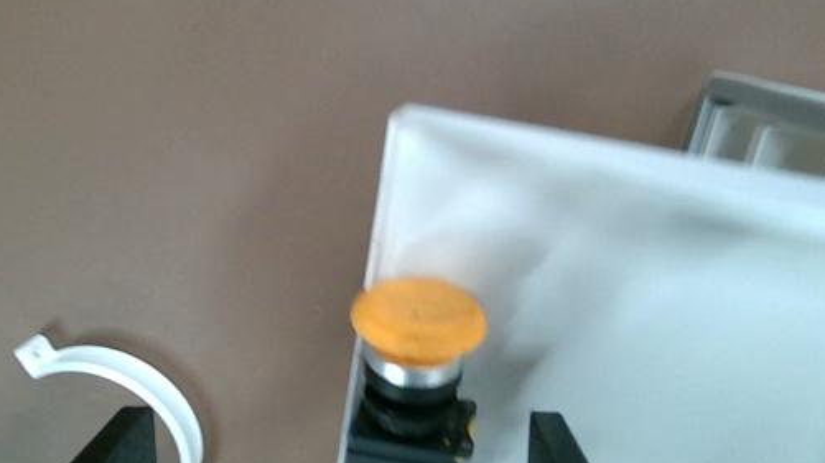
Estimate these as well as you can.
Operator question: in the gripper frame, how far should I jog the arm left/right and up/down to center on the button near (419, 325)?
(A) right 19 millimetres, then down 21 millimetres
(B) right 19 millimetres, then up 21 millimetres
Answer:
B
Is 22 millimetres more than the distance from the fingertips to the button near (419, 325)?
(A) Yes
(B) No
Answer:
B
